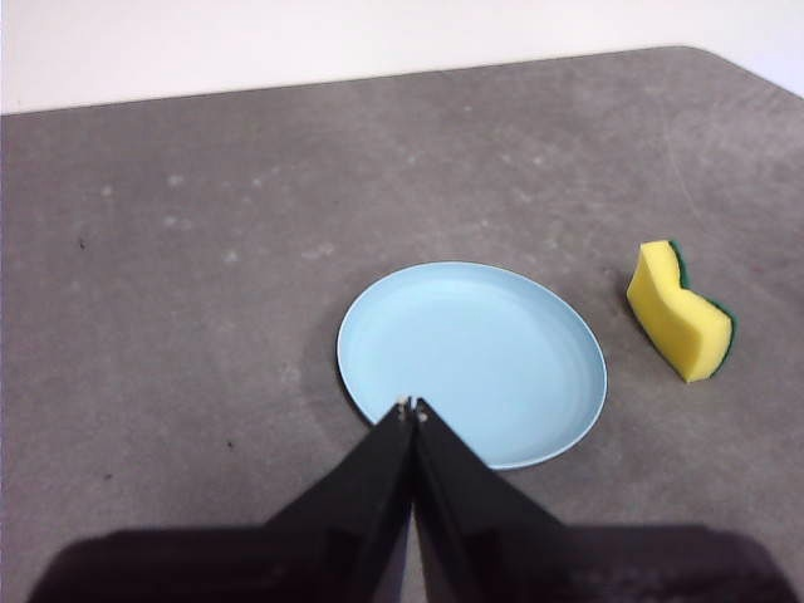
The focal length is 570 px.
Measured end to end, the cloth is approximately 10.5 centimetres.
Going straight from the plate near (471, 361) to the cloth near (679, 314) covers 16.1 centimetres.
